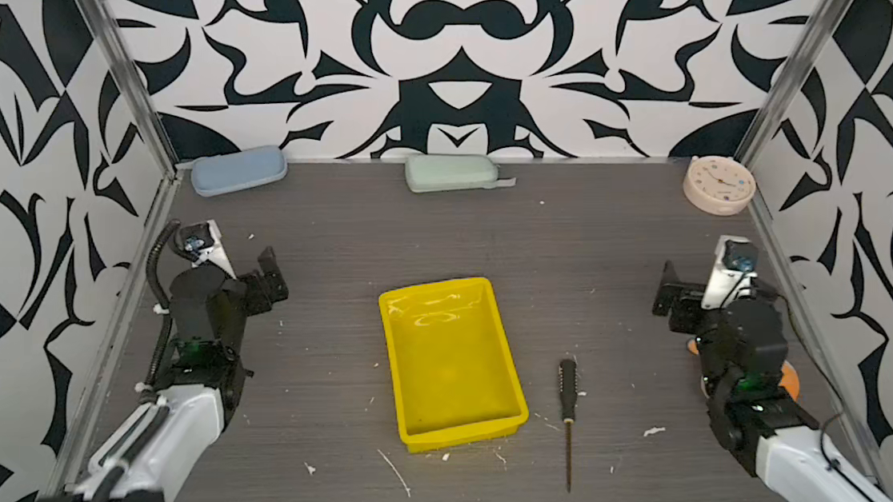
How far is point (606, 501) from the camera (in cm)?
83.0
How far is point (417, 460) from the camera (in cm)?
86.3
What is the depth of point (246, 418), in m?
0.900
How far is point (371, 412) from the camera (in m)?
0.909
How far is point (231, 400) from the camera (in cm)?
64.8
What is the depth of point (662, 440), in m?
0.880
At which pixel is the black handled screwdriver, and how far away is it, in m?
(566, 375), 0.923 m
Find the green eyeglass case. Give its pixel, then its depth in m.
(423, 174), 1.171 m
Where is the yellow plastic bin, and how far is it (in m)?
(454, 379), 0.930 m
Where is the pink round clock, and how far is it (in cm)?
(718, 185), 116.5 cm
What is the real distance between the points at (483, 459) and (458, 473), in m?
0.042
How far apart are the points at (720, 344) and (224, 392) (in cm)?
53.2
